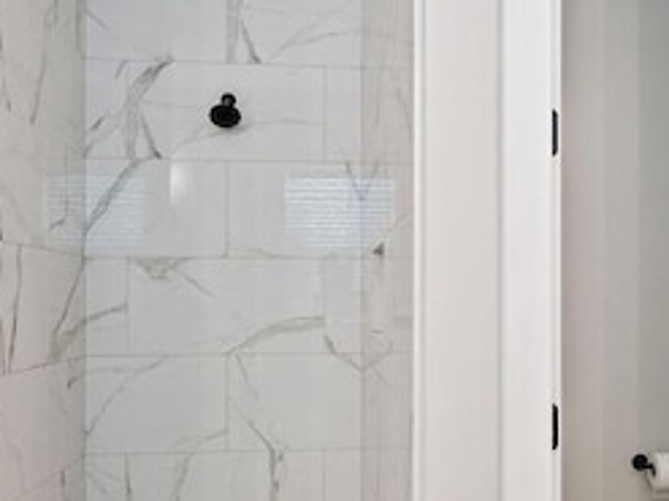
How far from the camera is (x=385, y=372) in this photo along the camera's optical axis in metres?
2.14

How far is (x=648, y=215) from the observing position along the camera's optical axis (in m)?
2.76

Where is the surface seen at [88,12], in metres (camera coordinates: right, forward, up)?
(-0.86, 3.37, 0.84)

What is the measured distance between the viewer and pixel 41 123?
112 inches

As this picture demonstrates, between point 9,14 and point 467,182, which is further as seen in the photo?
point 9,14

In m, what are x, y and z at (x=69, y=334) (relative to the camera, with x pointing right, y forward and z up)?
(-0.88, 3.07, -0.29)

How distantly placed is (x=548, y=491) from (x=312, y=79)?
2.23 m

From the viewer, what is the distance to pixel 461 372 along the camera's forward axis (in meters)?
1.52

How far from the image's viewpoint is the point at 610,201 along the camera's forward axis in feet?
9.03

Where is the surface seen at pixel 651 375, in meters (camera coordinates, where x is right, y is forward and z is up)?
(1.01, 2.72, -0.40)

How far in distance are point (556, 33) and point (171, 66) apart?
6.66ft

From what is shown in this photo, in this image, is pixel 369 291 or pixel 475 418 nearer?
pixel 475 418

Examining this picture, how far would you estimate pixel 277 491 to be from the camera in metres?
3.28

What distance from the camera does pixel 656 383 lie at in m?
2.72

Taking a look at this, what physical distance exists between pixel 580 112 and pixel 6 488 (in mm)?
1983

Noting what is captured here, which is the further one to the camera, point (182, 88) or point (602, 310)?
point (182, 88)

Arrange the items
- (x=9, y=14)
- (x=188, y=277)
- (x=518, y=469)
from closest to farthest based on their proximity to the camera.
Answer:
1. (x=518, y=469)
2. (x=9, y=14)
3. (x=188, y=277)

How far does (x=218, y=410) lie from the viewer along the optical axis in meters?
3.30

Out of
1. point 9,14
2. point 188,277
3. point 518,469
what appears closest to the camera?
point 518,469

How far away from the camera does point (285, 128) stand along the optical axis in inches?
133

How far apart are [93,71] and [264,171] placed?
69 cm

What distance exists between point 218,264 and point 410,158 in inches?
71.2

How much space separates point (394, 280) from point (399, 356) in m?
0.23
